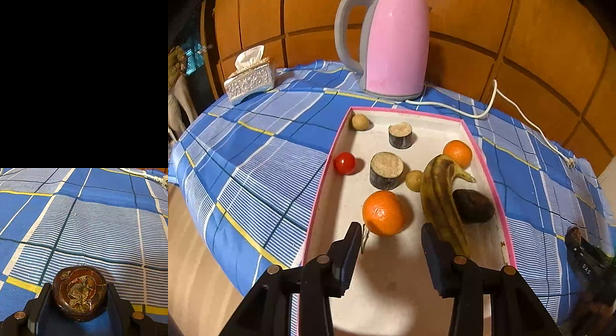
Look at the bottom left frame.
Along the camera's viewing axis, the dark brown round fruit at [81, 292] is 0.102 metres out.
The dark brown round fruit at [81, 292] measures 0.040 metres across.
